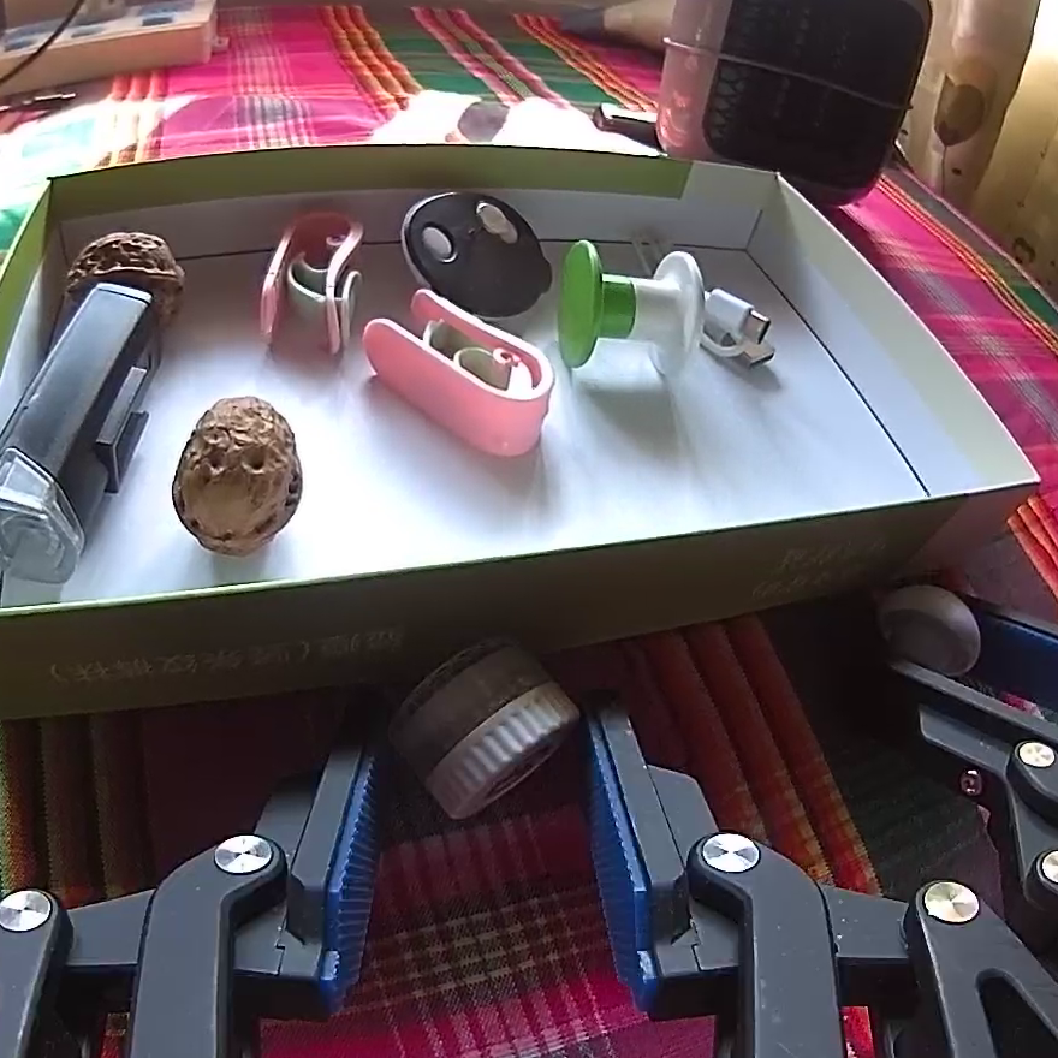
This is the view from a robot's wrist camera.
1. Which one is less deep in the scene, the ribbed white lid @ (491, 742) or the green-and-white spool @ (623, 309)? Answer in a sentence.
Out of the ribbed white lid @ (491, 742) and the green-and-white spool @ (623, 309), closest to the camera is the ribbed white lid.
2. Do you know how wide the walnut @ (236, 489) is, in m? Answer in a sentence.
The walnut @ (236, 489) is approximately 0.027 metres in width.
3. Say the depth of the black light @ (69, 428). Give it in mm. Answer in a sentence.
The distance between the lens and the black light @ (69, 428) is 123 millimetres.
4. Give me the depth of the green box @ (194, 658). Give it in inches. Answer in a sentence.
The distance between the lens and the green box @ (194, 658) is 4.3 inches.
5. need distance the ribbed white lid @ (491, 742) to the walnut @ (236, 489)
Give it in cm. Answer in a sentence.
In the real scene, the ribbed white lid @ (491, 742) and the walnut @ (236, 489) are separated by 6.1 centimetres, point to point.
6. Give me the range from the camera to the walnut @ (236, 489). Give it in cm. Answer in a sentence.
The walnut @ (236, 489) appears at a camera distance of 12.3 centimetres.
